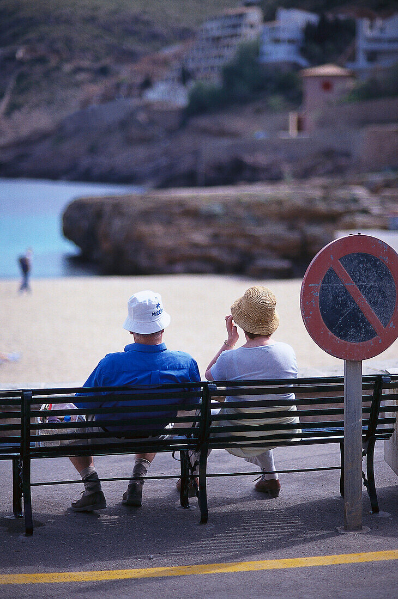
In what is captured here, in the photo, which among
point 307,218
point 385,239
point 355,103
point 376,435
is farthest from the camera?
point 355,103

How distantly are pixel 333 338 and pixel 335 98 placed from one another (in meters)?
66.6

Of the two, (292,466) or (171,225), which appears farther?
(171,225)

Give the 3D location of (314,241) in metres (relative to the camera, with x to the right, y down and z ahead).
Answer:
(3.63, -1.83, 21.98)

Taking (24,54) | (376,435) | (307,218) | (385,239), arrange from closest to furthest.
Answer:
(376,435)
(385,239)
(307,218)
(24,54)

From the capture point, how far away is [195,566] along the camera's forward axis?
104 inches

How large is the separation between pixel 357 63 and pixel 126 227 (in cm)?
6063

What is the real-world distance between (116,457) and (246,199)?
1929cm

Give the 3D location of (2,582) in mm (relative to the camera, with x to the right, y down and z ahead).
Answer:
(-702, 1015, 2502)

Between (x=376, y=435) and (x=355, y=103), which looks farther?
(x=355, y=103)

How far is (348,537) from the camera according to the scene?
2893mm

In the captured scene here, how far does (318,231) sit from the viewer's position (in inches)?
865

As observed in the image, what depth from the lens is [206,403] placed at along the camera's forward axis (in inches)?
118

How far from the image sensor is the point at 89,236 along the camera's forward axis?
27.8 m

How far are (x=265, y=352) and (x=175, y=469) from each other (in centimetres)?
100

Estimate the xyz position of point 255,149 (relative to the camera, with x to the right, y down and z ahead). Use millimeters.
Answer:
(4659, -12282, 57094)

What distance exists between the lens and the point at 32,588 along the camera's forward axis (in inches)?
96.8

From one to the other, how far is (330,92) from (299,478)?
7009 centimetres

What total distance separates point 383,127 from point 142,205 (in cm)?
3229

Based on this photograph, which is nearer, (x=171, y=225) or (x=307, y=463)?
(x=307, y=463)

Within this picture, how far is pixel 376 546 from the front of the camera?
2.79 meters

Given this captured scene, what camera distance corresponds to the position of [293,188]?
2908 centimetres

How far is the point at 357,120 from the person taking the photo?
183 ft
